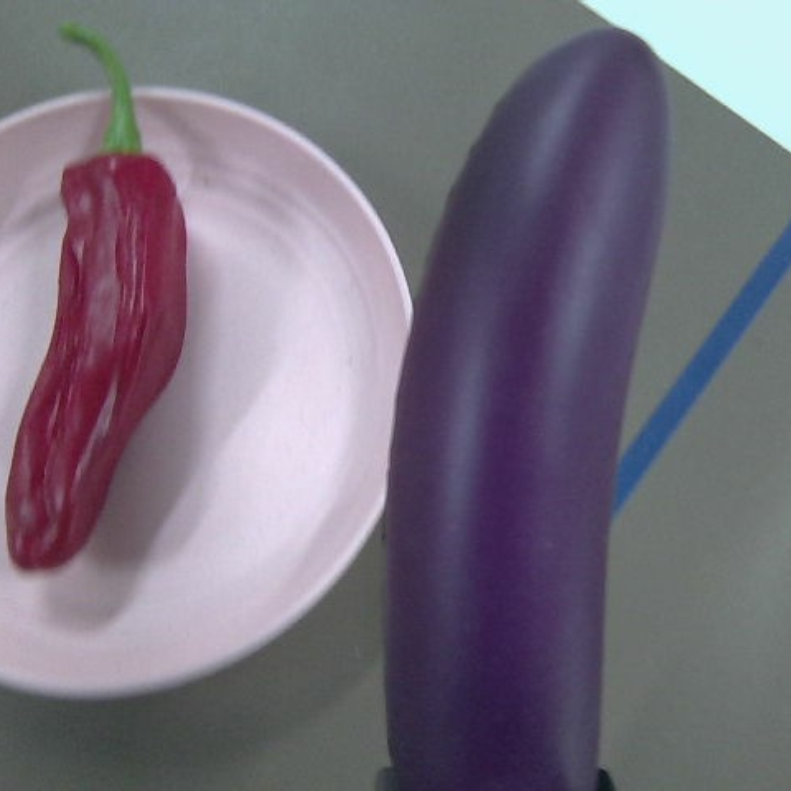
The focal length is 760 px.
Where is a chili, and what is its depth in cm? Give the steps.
Pixel: (93, 363)
Endpoints: (78, 553), (133, 99)
Size in pixels = sqrt((133 - 78)**2 + (553 - 99)**2) = 457 px
Real size ~ 16.2 cm
Depth = focal length * real size / size in pixels = 760 * 16.2 / 457 = 26.9 cm
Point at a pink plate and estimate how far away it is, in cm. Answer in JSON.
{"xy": [292, 546], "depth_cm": 26.5}
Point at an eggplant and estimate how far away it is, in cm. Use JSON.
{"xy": [523, 430], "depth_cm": 15.1}
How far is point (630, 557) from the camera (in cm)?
27.5
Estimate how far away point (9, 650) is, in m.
0.24
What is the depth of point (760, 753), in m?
0.26
